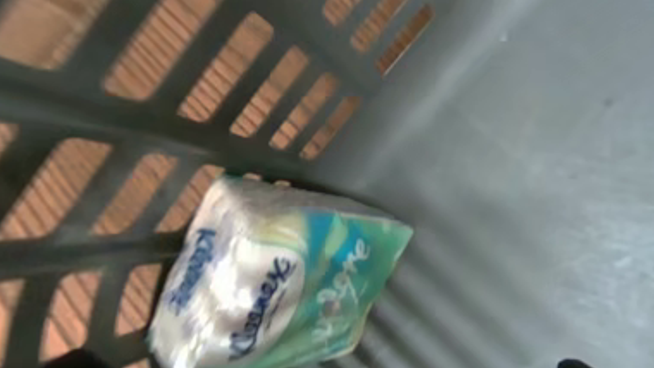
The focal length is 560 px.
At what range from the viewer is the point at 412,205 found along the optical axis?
20.0 centimetres

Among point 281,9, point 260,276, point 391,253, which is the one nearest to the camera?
point 281,9

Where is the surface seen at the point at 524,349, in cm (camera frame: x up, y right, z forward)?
(-5.7, 6.7, 18.9)

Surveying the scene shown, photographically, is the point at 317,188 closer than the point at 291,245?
No

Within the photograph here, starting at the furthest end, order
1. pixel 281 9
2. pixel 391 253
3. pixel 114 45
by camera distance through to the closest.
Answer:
pixel 391 253, pixel 281 9, pixel 114 45

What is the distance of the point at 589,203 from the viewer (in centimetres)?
18.4

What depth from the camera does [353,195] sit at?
20.4 centimetres

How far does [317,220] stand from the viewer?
15.0 centimetres

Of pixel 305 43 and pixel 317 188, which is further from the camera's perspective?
pixel 317 188

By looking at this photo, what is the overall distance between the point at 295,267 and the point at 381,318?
2.75 inches

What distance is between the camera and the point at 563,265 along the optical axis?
186 mm

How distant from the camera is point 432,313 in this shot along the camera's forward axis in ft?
0.65

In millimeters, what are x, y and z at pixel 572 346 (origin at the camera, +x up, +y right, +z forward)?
(-54, 82, 185)

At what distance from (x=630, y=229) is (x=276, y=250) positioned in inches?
4.68

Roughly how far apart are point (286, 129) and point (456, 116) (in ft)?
0.22

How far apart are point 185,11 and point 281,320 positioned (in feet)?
0.28

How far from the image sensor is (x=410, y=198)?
7.87 inches

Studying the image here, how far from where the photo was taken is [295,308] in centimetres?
15.4

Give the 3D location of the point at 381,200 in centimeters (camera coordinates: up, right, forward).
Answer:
(-0.6, 2.0, 20.3)

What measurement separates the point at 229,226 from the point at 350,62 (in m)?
0.06

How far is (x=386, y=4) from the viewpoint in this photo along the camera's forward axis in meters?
0.15

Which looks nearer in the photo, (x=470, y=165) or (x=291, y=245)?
(x=291, y=245)

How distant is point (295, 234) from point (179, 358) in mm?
44
